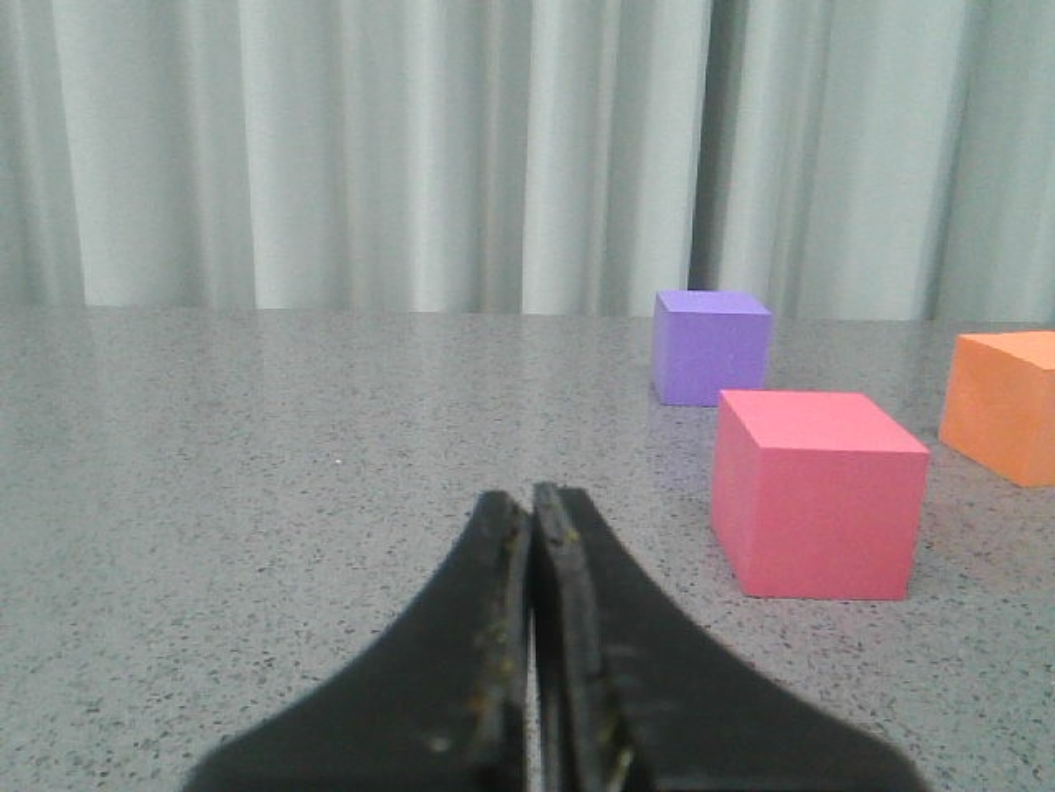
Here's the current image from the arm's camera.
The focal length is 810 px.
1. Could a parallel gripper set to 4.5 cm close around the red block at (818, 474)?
no
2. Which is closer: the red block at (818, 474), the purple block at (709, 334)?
The red block is closer to the camera.
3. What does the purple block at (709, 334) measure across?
That'd be about 6.8 cm.
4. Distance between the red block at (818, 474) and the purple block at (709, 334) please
20.3 cm or so.
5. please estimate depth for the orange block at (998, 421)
About 41.1 cm.
